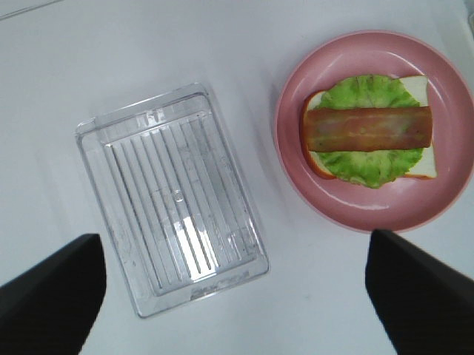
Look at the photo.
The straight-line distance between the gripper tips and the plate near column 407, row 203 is 0.324 m.
